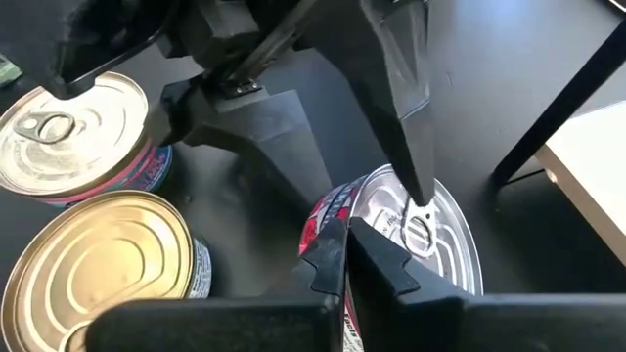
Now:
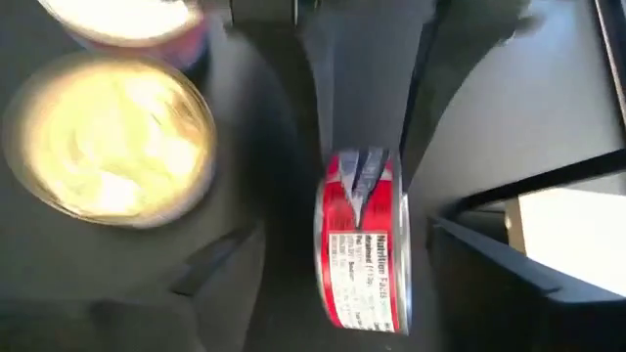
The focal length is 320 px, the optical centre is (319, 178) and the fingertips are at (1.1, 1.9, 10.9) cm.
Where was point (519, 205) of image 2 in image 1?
[551, 149]
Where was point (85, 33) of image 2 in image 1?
[55, 197]
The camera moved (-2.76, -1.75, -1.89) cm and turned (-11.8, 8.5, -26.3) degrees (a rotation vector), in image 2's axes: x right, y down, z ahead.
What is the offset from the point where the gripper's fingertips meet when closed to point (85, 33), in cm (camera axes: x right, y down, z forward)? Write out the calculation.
Same point in image 1: (55, 197)
Lens distortion: small
With the camera's turn undone = (55, 197) rotated by (11.8, -8.5, 26.3) degrees = (-13, -27)
Disparity in x = -13 − 85 = -98 px
Pixels from centre = -13 − 319 = -332 px
Depth = (focal length × move right − pixels from centre × move ahead) / disparity = (320 × (-2.76) − (-332) × (-1.89)) / (-98) = (-883.2 − 627.48) / (-98) = -1510.68 / (-98) = 15.4 cm
Right of the camera = (x − centre x) × depth / focal length = (85 − 319) × 15.4 / 320 = -11.3 cm
Down from the camera = (y − centre y) × depth / focal length = (33 − 178) × 15.4 / 320 = -7.0 cm
From the fingertips = (right, down, depth) − fingertips = (-11.3, -7.0, 15.4) − (1.1, 1.9, 10.9) = (-12.4, -8.9, 4.5) cm
Between the fingers? no
